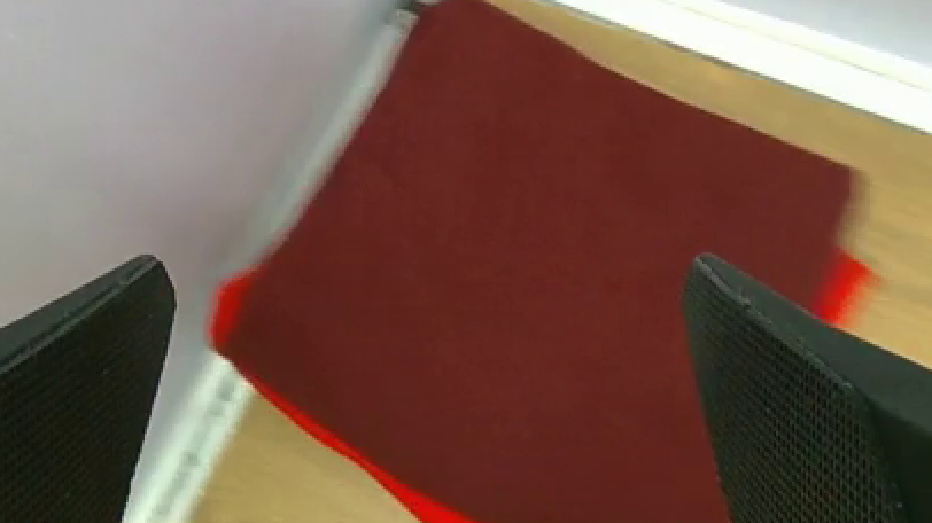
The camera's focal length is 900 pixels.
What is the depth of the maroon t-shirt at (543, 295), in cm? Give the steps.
Real size: about 22.8 cm
Edges: (449, 502), (639, 87)
Size in pixels = sqrt((639 - 449)^2 + (502 - 87)^2) = 456 px
Depth = focal length * real size / size in pixels = 900 * 22.8 / 456 = 45.0 cm
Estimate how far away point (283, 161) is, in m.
0.52
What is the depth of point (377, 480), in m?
0.43
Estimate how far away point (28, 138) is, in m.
0.34
